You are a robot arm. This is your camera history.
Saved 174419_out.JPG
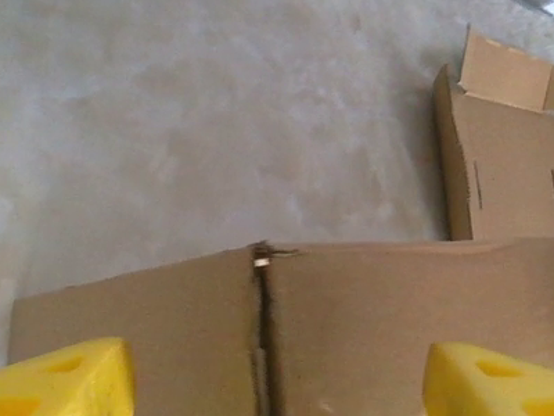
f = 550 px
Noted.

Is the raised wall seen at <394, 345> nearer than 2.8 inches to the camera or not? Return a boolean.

False

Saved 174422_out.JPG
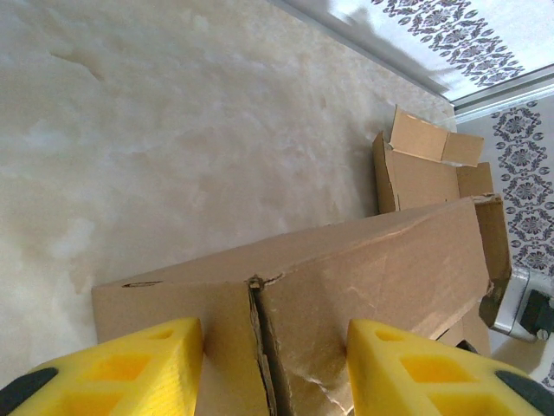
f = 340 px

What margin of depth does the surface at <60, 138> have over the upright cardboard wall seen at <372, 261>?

About 2.9 inches.

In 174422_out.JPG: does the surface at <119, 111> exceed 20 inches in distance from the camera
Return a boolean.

False

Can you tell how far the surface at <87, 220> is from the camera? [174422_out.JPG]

About 7.6 inches.

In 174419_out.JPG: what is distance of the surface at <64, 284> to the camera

About 8.7 inches.

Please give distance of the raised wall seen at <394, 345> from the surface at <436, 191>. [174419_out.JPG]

About 11.5 inches.

